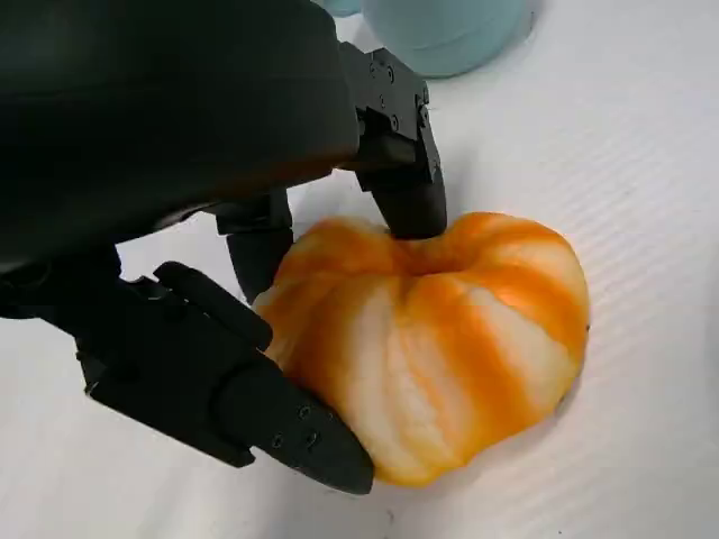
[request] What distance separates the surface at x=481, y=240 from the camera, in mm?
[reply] 140 mm
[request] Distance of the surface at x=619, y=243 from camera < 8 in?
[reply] yes
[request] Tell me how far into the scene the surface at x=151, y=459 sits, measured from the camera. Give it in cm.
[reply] 19.7 cm
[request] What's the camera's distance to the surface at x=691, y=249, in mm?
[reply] 134 mm
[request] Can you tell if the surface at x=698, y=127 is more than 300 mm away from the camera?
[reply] no
